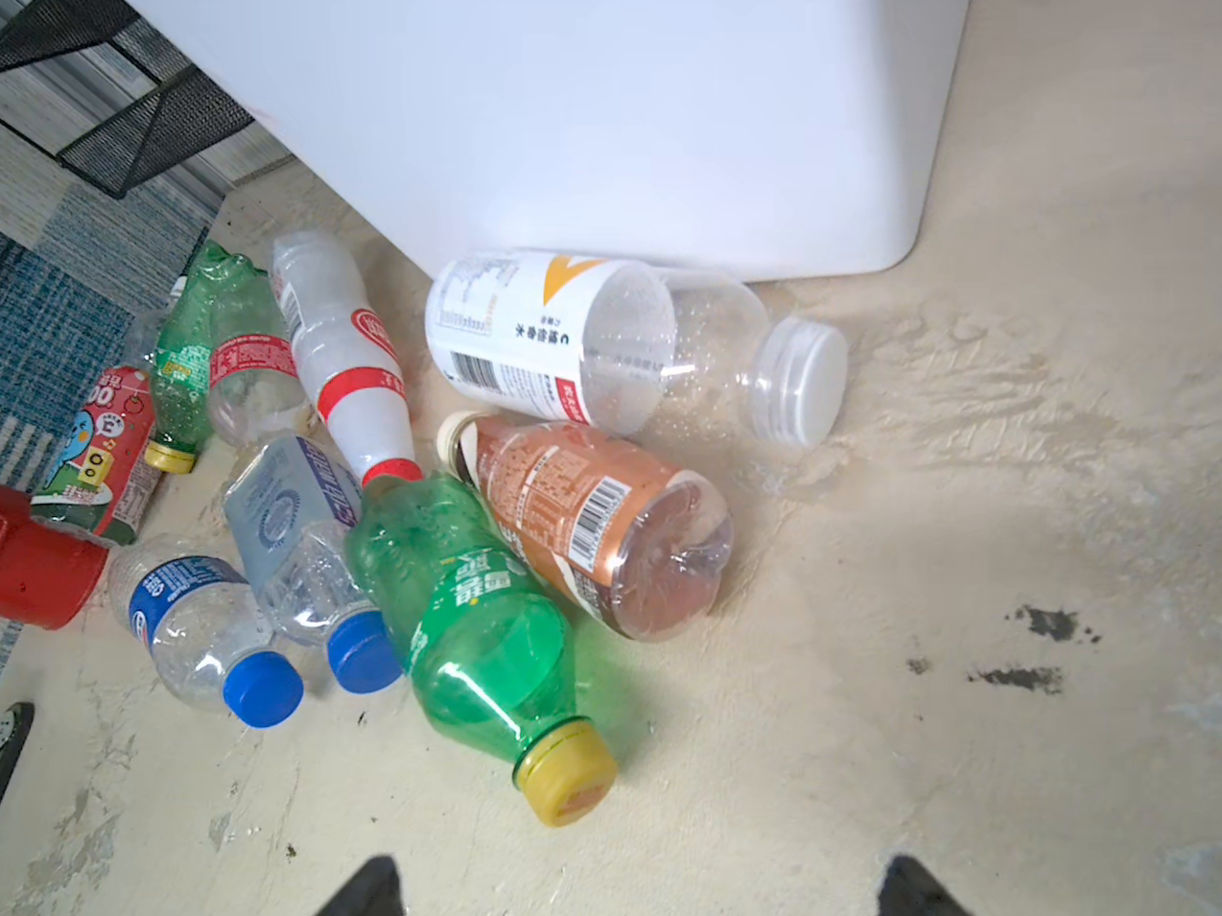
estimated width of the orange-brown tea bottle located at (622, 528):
5.2 cm
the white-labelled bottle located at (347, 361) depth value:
35.8 cm
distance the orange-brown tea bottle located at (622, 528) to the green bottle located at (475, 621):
6.6 cm
